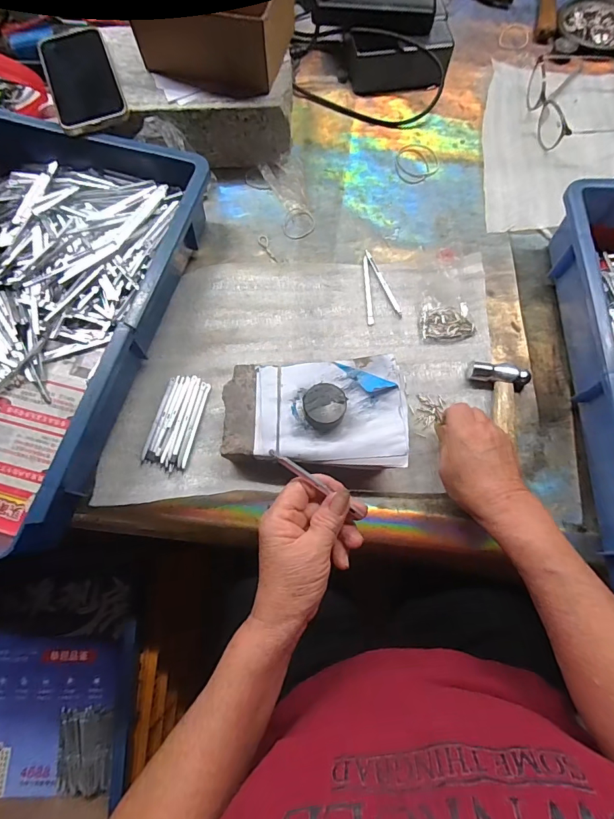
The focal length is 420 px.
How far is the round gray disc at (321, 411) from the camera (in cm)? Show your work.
Edge pixels: (324, 382), (324, 433)
True size across the line of sight ≈ 4.6 cm
Size in the image = 433 - 382 = 51 px
Depth = focal length · true size / size in the image = 420 · 4.6 / 51 = 37.9 cm
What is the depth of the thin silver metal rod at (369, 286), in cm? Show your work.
Edge pixels: (364, 255), (371, 326)
True size across the line of sight ≈ 8.1 cm
Size in the image = √((371 - 364)² + (326 - 255)²) = 71 px
Depth = focal length · true size / size in the image = 420 · 8.1 / 71 = 47.9 cm
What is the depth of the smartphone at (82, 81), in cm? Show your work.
Edge pixels: (63, 31), (99, 130)
True size across the line of sight ≈ 11.7 cm
Size in the image = √((99 - 63)² + (130 - 31)²) = 105 px
Depth = focal length · true size / size in the image = 420 · 11.7 / 105 = 46.8 cm
